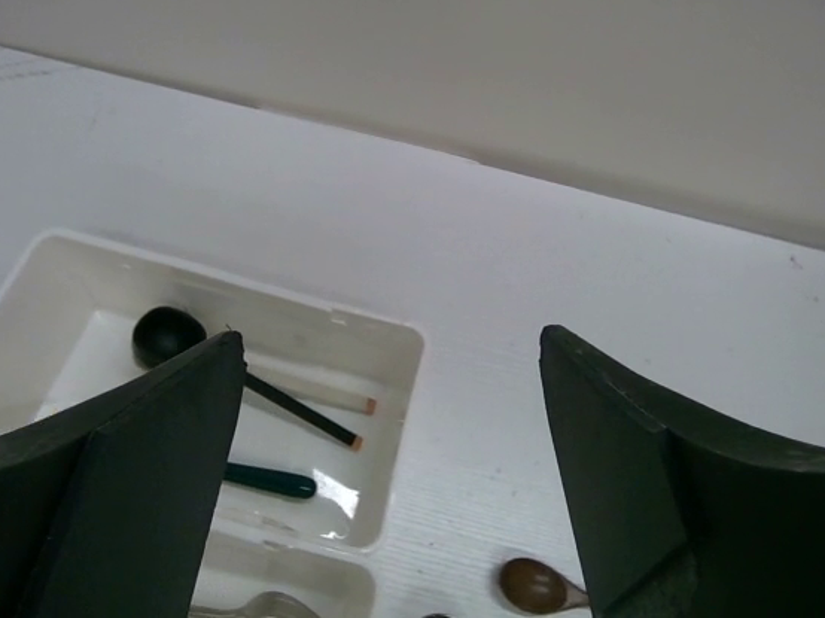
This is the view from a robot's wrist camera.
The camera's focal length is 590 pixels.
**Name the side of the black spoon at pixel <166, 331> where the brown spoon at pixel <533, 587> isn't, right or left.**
Left

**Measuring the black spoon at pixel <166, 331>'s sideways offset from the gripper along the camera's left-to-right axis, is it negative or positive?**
Negative

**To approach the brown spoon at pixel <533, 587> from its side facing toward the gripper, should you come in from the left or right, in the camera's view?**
Left

